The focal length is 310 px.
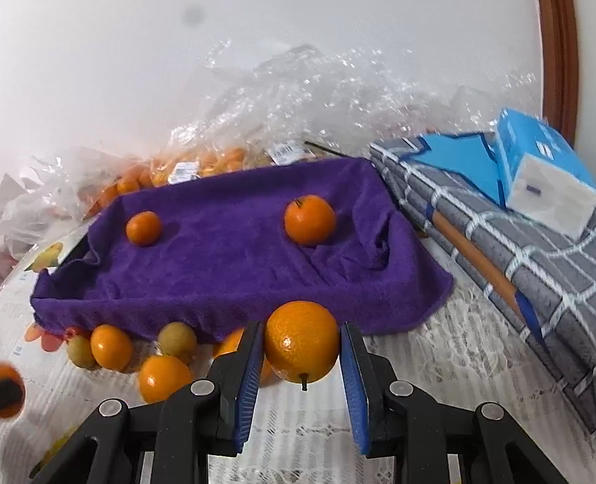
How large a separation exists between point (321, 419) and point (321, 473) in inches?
1.24

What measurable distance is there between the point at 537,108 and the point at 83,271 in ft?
2.419

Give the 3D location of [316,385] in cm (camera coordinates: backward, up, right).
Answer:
(-16.1, -8.1, 1.1)

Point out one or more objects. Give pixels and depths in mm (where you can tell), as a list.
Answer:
- blue tissue pack (540,173): 186 mm
- folded grey checked cloth (569,262)

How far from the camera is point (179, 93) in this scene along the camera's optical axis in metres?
0.457

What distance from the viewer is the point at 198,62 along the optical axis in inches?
16.85

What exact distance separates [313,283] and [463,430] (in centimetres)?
16.1

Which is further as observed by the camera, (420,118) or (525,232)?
(420,118)

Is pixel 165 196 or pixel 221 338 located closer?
pixel 221 338

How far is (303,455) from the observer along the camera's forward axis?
12.6cm

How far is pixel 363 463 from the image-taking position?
0.386 feet

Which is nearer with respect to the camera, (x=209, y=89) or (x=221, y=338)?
(x=221, y=338)

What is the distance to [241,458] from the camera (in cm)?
12.8

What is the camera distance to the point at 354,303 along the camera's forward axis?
16.9 centimetres

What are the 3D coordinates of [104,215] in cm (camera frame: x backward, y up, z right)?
(-33.1, 3.5, -24.3)

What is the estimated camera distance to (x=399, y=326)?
173 mm

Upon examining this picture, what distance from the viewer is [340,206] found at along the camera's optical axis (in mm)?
297

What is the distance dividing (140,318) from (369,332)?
0.153 meters
